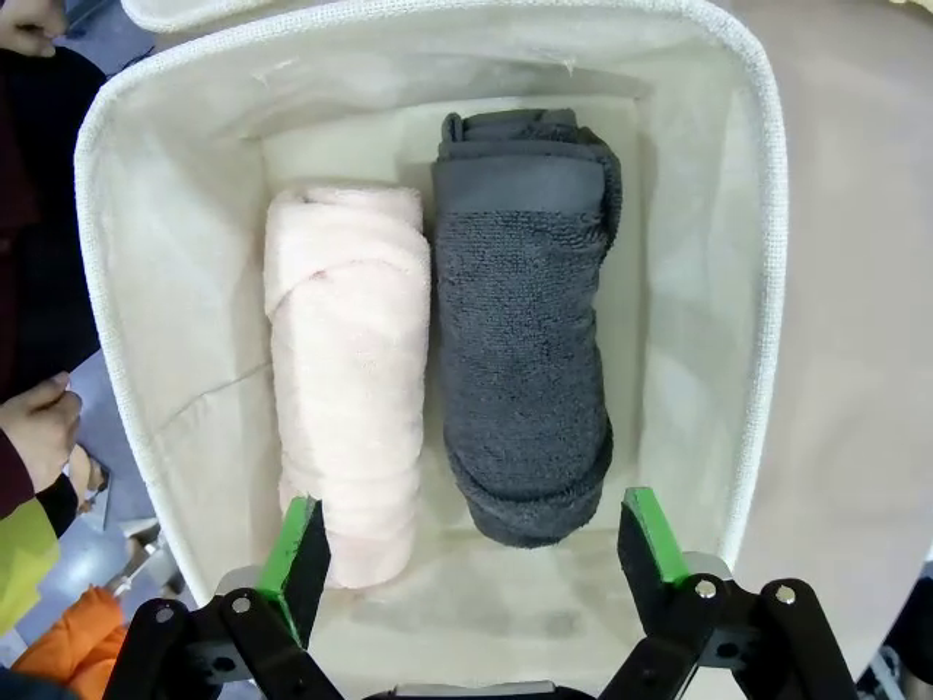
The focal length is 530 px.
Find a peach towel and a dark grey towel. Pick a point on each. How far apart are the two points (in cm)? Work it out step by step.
Peach towel: pixel (350, 379), depth ≈ 23.2 cm
Dark grey towel: pixel (524, 334), depth ≈ 21.0 cm
Offset across the image ≈ 7.7 cm
Depth offset = 23.2 − 21.0 = 2.2 cm
Total distance = √(offset across the image² + depth offset²) = √(7.7² + 2.2²) = 8.0 cm
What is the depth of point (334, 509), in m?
0.251
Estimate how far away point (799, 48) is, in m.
0.216
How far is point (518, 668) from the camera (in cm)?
22.9
